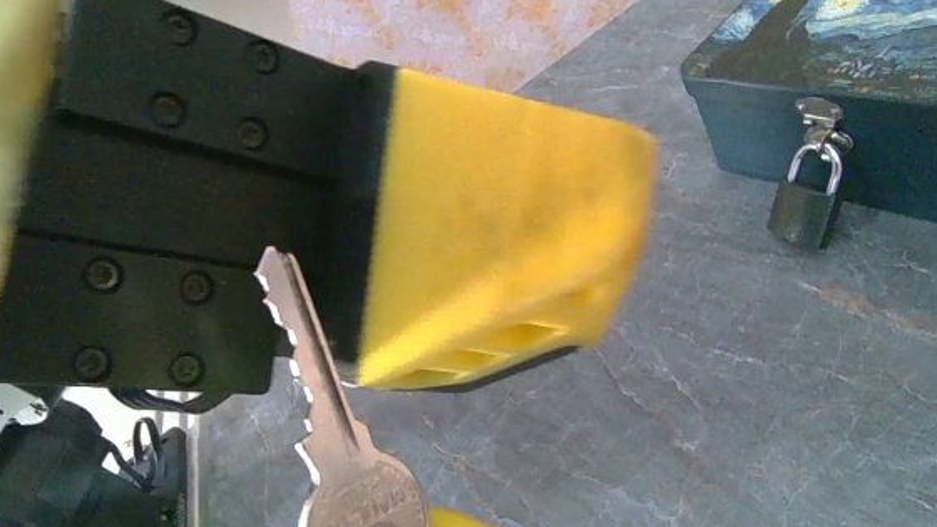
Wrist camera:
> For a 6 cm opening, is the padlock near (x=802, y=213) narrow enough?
Yes
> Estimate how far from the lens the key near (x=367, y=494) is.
7.6 cm
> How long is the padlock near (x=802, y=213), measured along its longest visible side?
5.2 cm
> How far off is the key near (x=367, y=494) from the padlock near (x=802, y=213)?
32.7 cm
